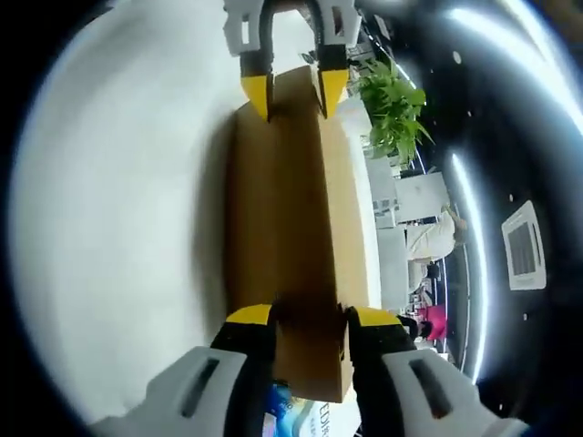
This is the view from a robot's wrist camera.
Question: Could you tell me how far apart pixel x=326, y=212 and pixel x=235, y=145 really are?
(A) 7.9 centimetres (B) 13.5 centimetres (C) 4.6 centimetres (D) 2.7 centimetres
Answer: B

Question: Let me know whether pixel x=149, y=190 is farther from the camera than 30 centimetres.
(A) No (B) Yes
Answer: A

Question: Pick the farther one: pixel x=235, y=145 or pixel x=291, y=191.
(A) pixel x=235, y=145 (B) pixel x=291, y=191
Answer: A

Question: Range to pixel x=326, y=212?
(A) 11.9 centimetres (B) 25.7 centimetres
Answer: A

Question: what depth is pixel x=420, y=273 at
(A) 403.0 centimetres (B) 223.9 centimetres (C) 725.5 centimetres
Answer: B

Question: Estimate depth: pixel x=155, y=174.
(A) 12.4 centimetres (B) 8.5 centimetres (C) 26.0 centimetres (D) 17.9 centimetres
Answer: A

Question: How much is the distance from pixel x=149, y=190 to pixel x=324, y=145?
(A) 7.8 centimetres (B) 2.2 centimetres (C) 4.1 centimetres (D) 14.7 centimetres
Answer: D

